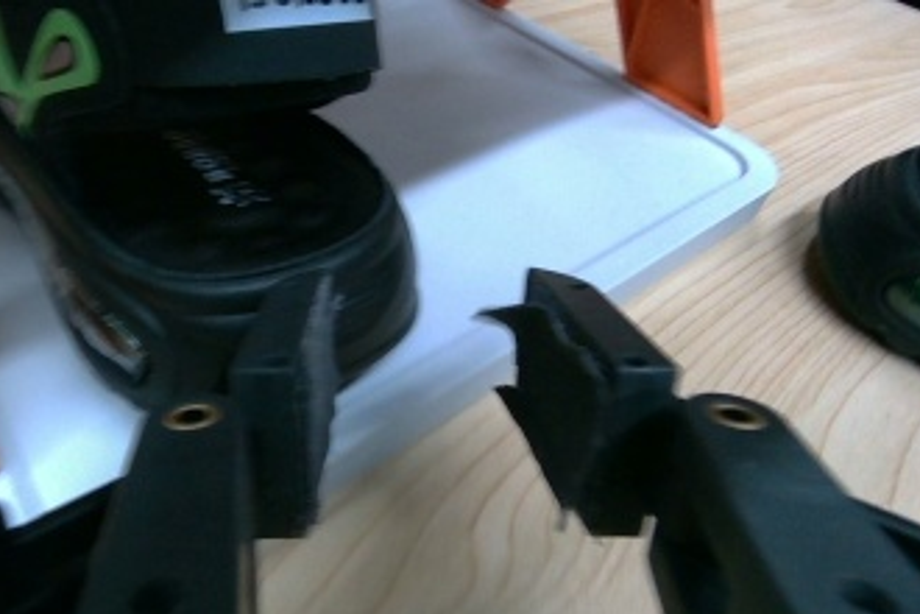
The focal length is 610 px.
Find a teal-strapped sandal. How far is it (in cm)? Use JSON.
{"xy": [910, 266], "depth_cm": 15.7}
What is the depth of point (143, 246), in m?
0.112
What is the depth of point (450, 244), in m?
0.164
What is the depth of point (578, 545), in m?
0.123
